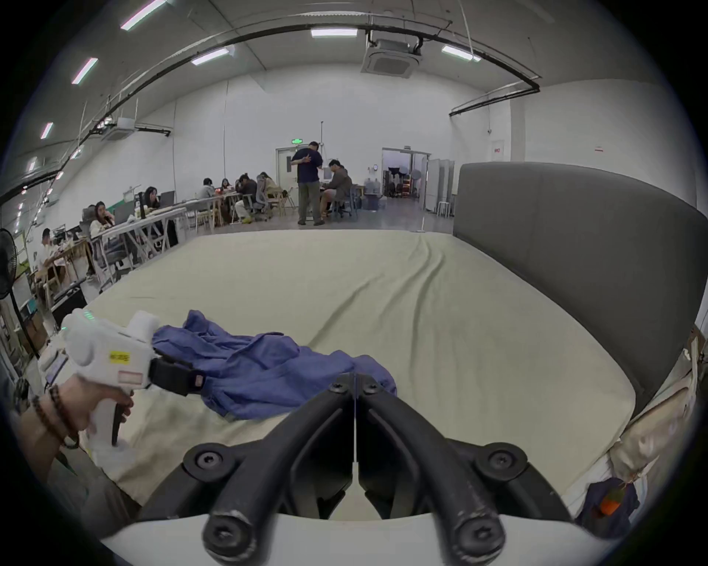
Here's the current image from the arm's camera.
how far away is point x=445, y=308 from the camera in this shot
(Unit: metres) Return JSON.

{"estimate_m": 0.529}

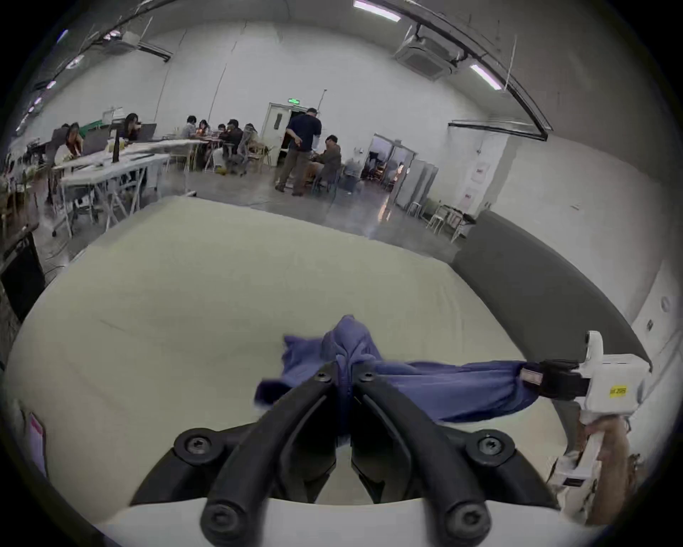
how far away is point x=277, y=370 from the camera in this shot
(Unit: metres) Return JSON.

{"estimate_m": 0.379}

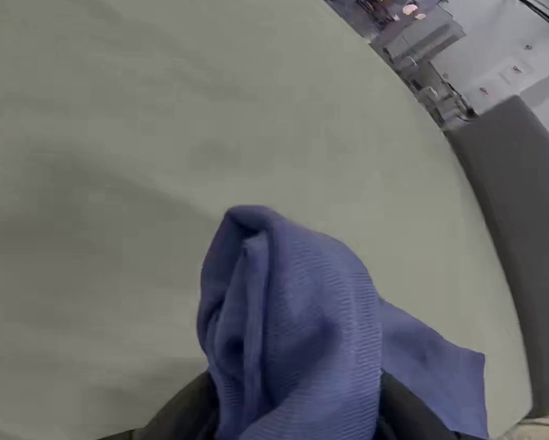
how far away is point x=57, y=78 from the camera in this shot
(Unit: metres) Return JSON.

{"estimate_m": 0.159}

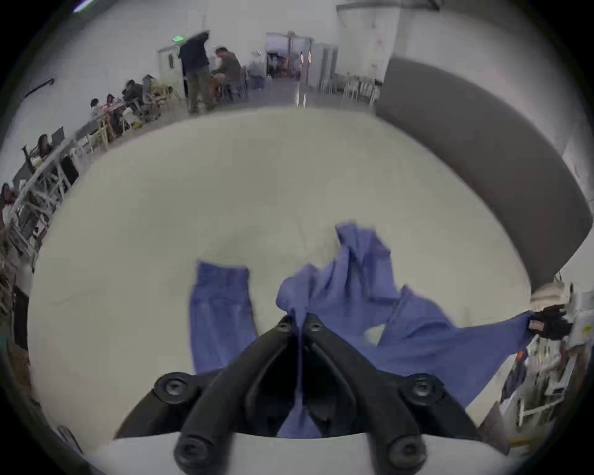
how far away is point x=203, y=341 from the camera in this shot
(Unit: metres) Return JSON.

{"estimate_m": 0.193}

